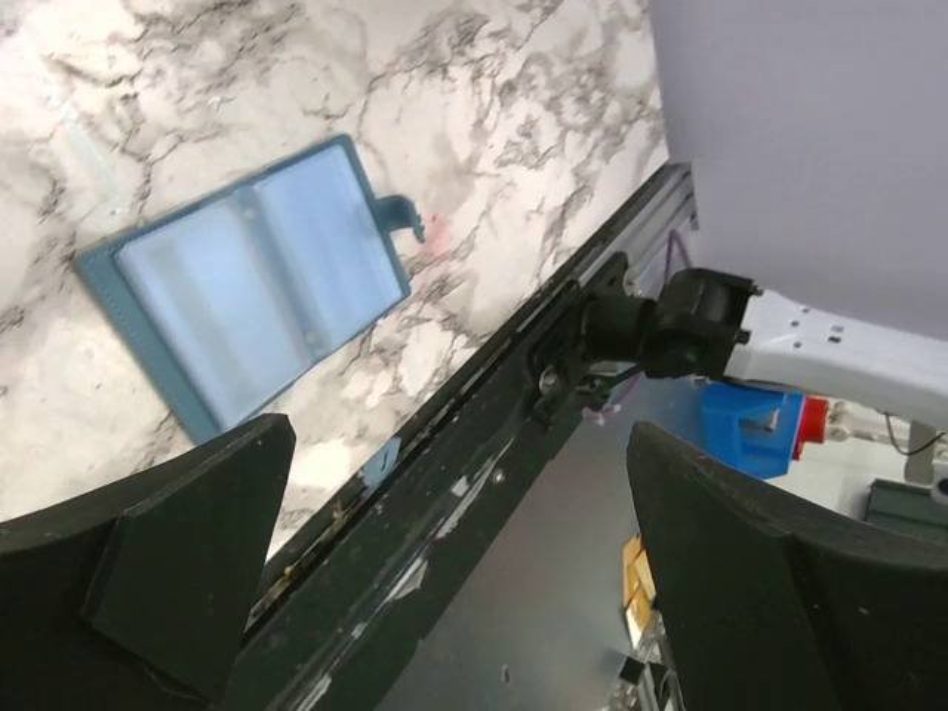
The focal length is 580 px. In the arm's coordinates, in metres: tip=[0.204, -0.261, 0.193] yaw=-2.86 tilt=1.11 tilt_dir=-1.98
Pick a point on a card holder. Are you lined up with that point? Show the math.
Card holder: at (234, 292)
Where the gripper would land, going straight down: (155, 379)
Offset right in the picture: about 0.037 m
Offset up in the picture: about 0.038 m
Picture right, in the arm's axes = (cos(yaw), sin(yaw)) = (cos(-2.86), sin(-2.86)) = (-0.961, -0.278)
Picture up, in the arm's axes = (-sin(yaw), cos(yaw)) = (0.278, -0.961)
Move = offset right * picture right + offset up * picture up = 0.037 * (-0.961, -0.278) + 0.038 * (0.278, -0.961) = (-0.025, -0.047) m
Goal = tip + move = (0.204, -0.261) + (-0.025, -0.047) = (0.179, -0.308) m
Distance to move = sqrt((-0.025)^2 + (-0.047)^2) = 0.053 m
Lined up (within 0.02 m)? 0.053 >= 0.02, so no
